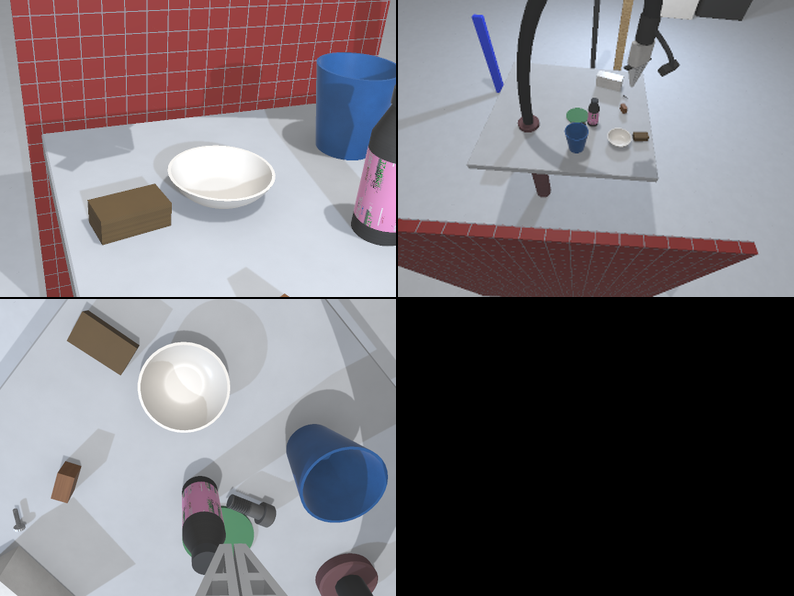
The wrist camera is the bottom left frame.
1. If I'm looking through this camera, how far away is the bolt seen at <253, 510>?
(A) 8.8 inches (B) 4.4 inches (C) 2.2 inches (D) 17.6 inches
D
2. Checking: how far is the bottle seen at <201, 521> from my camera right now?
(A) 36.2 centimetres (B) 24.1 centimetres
A
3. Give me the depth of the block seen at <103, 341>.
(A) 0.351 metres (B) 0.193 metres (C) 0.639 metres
A
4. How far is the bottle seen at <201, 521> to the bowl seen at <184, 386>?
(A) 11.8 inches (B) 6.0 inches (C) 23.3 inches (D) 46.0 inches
B
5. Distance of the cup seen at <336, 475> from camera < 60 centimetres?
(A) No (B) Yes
B
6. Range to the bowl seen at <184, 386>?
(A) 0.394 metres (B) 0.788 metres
A
